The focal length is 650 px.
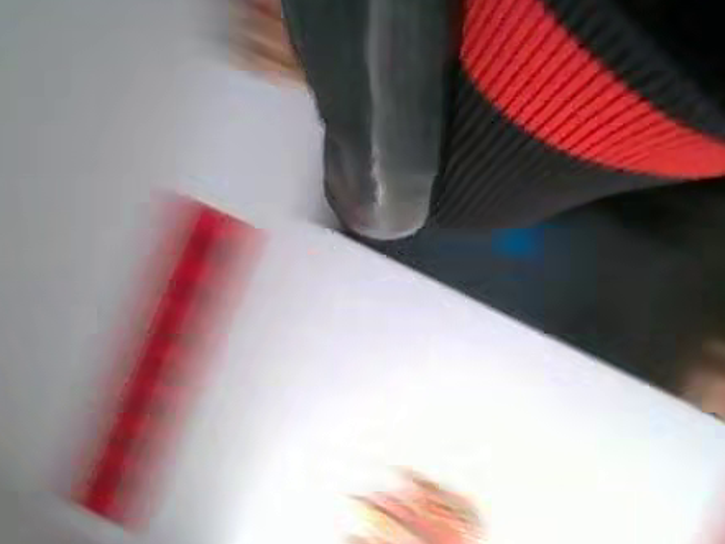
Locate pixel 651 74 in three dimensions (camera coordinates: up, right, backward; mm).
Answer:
(19, 27, -61)

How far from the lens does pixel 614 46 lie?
6.0 cm

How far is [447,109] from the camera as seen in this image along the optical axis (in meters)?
0.076

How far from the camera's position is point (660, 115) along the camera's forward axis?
0.216ft

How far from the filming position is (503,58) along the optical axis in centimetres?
7.2

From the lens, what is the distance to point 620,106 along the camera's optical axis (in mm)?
67

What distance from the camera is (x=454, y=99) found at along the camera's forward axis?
0.076m

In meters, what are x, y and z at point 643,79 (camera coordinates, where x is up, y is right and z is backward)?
(0.019, 0.028, -0.063)

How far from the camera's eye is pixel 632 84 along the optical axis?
0.210ft

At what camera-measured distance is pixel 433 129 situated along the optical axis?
0.076 meters

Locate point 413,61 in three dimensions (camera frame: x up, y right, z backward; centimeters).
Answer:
(2.5, 0.6, -7.7)

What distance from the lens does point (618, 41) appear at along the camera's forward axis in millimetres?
60
